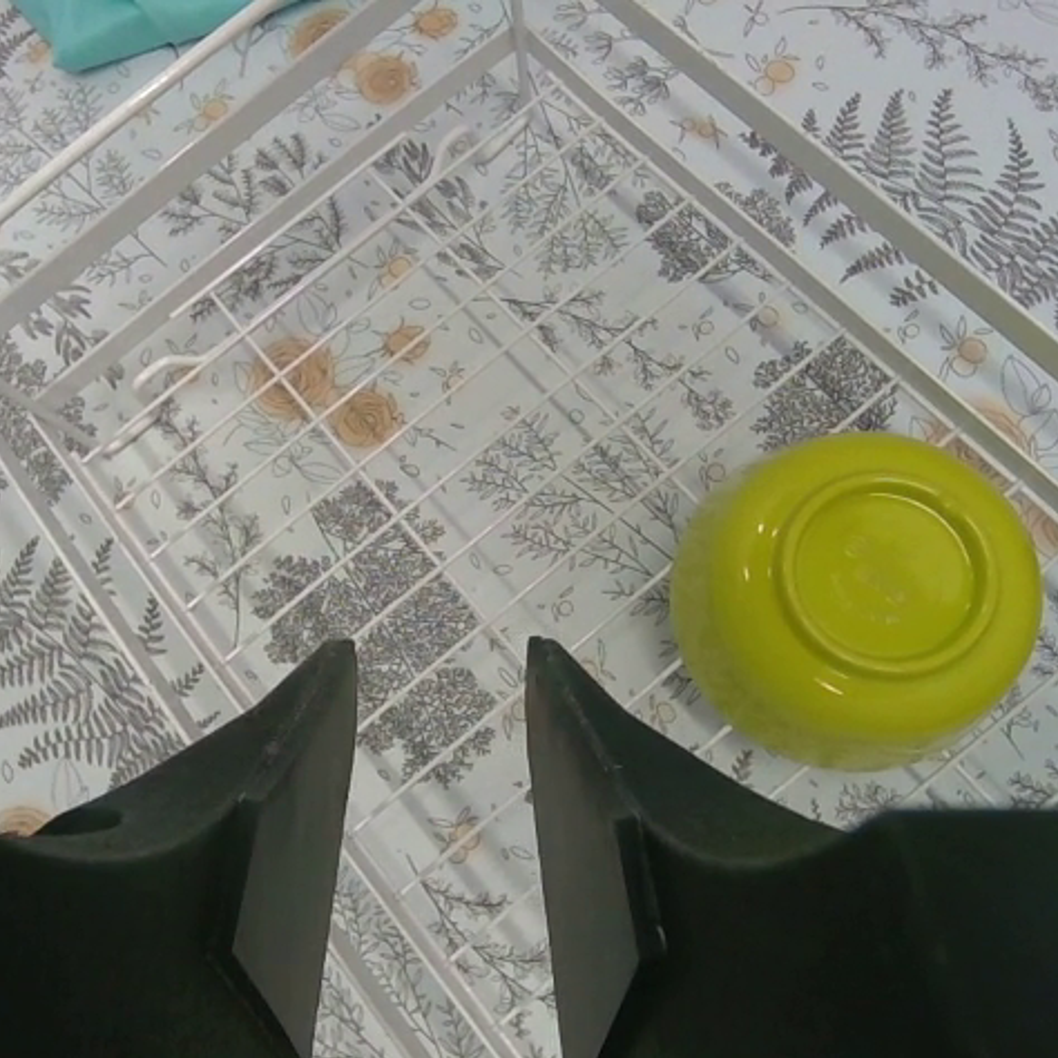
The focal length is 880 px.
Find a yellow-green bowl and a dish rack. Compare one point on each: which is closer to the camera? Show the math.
Yellow-green bowl: pixel (855, 585), depth: about 24.9 cm
Dish rack: pixel (271, 434), depth: about 39.5 cm
Depths: 24.9 < 39.5
Closer: yellow-green bowl
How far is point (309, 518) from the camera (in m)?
0.383
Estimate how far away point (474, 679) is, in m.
0.355
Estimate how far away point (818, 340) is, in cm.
36.3
